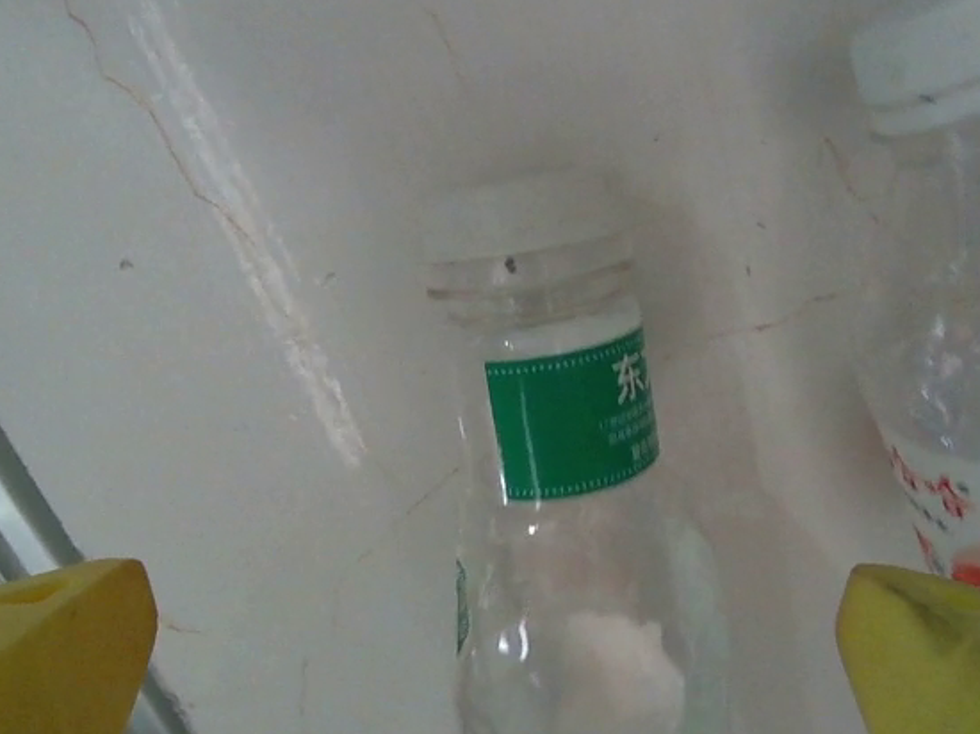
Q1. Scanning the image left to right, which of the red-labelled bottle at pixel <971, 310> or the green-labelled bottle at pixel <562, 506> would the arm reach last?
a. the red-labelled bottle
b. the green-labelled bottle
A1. a

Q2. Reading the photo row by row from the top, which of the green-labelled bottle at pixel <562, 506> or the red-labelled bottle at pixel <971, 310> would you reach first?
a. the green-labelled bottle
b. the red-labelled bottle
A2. b

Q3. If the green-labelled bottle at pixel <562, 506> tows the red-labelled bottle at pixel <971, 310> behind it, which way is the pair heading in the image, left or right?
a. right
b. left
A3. b

